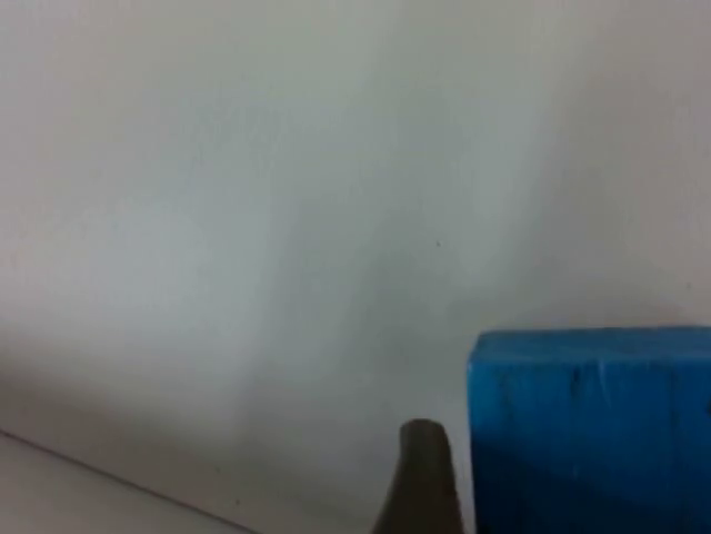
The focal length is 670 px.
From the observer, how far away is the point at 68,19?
0.673ft

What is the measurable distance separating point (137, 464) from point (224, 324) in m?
0.05

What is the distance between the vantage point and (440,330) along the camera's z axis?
17.8 centimetres

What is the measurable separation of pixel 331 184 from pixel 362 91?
0.03m

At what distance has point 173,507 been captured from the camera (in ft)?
0.60

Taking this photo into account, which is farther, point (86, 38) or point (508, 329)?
point (86, 38)

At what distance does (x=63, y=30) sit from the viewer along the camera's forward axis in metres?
0.20

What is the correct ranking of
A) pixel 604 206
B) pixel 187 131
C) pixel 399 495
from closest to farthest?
pixel 399 495 < pixel 604 206 < pixel 187 131

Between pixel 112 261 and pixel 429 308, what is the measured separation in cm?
9.2

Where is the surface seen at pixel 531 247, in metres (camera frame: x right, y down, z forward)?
(0.046, -0.010, 0.176)

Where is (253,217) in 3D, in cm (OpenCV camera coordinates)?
(-2.8, -1.9, 19.0)

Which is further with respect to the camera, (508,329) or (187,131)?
(187,131)

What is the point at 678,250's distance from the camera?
6.67 inches

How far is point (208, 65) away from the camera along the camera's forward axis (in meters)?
0.20

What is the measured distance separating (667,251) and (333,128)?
0.303 feet

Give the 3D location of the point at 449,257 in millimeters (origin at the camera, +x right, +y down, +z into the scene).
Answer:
(25, -8, 179)

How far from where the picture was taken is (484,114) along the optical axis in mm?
181

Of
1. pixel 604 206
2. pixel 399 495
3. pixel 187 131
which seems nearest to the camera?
pixel 399 495

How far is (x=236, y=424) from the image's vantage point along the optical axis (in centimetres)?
18.5

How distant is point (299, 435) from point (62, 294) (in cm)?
8.1

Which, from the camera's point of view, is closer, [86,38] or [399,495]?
[399,495]

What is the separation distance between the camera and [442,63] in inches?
7.25

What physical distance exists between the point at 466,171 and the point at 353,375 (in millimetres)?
62
